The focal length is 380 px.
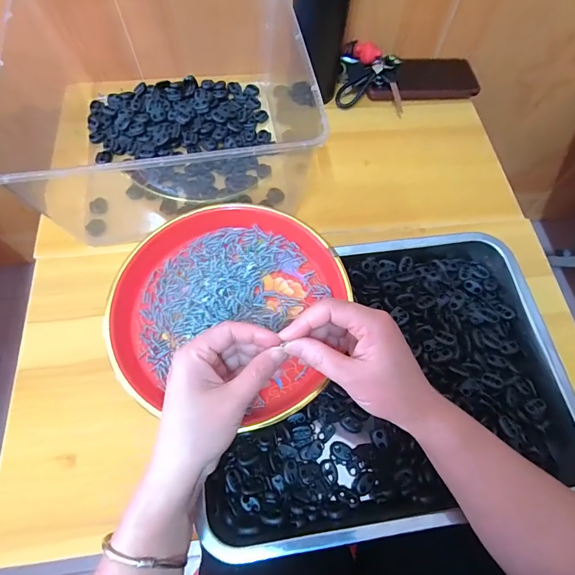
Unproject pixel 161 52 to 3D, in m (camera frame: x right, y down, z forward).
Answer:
(-0.193, -0.359, 0.582)

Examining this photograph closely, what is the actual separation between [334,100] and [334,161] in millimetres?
118

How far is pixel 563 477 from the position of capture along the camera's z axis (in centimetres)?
33.7

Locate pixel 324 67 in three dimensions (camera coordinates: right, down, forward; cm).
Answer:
(5.2, -31.0, 53.7)

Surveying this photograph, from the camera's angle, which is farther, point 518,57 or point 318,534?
point 518,57

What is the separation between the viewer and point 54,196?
19.06 inches

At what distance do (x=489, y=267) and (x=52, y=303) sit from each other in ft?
1.638

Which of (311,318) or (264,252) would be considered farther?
(264,252)

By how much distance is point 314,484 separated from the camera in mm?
344

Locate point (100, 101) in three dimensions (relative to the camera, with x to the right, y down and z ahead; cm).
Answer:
(-28.5, -28.4, 58.0)

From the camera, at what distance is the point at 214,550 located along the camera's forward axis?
29.8cm

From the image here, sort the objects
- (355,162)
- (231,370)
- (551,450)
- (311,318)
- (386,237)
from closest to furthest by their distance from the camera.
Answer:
(311,318)
(231,370)
(551,450)
(386,237)
(355,162)

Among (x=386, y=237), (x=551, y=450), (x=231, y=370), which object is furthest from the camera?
(x=386, y=237)

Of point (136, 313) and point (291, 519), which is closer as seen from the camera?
point (291, 519)

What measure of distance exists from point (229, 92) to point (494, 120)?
0.552 meters

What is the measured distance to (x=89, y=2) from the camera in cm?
53.3

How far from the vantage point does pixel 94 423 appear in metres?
0.378

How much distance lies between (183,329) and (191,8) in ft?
1.546

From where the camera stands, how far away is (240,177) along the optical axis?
19.83 inches

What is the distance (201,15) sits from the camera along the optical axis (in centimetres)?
54.4

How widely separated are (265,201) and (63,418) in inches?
12.84

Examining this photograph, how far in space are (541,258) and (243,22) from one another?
0.518 meters

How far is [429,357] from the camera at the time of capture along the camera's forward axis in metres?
0.367
